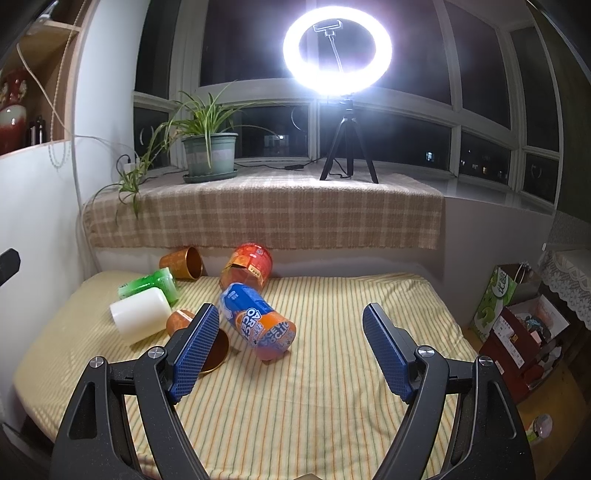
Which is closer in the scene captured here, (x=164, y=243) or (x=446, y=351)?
(x=446, y=351)

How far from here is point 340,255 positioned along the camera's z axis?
47.5 centimetres

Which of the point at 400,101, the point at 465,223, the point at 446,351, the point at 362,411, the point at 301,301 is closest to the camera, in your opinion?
the point at 362,411

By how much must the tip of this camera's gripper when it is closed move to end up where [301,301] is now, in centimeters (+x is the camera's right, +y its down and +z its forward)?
(1.6, 6.5, 27.4)

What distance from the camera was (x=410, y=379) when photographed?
0.062 meters

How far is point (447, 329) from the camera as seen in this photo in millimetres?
300

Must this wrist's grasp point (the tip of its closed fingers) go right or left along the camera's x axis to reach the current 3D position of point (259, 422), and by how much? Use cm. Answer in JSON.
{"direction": "left", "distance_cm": 3.7}

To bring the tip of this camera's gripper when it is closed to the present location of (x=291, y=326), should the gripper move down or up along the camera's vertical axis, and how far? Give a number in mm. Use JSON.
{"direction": "down", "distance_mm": 73}

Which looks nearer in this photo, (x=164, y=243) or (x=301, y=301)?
(x=301, y=301)

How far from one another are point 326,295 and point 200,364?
0.351 metres

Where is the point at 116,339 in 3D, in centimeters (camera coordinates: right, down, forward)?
(-30.0, 16.1, 27.7)

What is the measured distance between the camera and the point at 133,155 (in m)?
0.647

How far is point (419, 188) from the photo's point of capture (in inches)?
17.81

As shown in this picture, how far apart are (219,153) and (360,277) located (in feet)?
1.414

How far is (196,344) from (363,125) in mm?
1245

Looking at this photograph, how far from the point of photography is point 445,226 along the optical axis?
44.4 centimetres

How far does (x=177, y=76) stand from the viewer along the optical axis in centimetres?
84.1

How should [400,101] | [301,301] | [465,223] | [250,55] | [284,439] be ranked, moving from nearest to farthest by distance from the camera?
[284,439] → [301,301] → [465,223] → [250,55] → [400,101]

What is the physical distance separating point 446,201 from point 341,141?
0.902ft

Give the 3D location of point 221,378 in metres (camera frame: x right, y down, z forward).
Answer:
(-0.092, 0.174, 0.249)

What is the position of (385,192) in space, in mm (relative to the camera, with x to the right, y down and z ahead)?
(186, -105, 418)

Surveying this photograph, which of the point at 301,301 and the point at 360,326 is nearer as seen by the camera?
the point at 360,326

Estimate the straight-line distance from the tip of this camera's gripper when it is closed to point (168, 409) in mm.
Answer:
92

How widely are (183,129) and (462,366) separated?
60.7 centimetres

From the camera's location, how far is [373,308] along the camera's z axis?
4.05 inches

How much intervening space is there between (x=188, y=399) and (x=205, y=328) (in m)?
0.210

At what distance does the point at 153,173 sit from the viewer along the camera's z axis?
87.5cm
